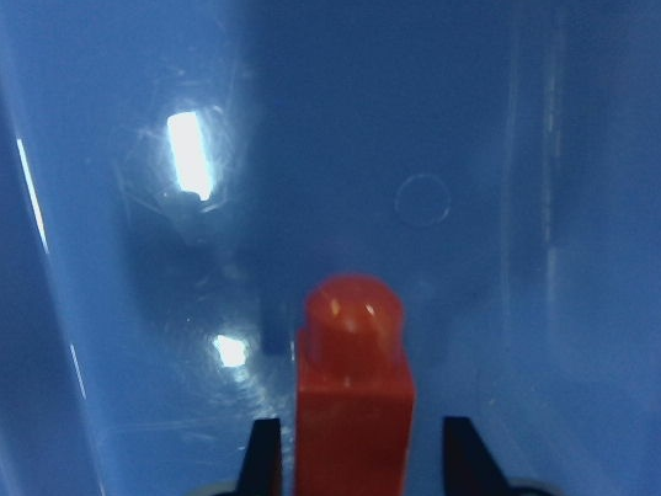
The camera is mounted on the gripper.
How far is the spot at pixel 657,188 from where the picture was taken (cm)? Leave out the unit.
17.6
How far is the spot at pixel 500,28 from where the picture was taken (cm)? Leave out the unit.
15.4
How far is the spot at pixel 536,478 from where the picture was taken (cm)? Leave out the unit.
13.9
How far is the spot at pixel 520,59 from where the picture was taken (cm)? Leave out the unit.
15.7
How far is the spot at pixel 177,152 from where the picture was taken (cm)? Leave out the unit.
15.4
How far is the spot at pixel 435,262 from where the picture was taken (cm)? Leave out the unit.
17.5
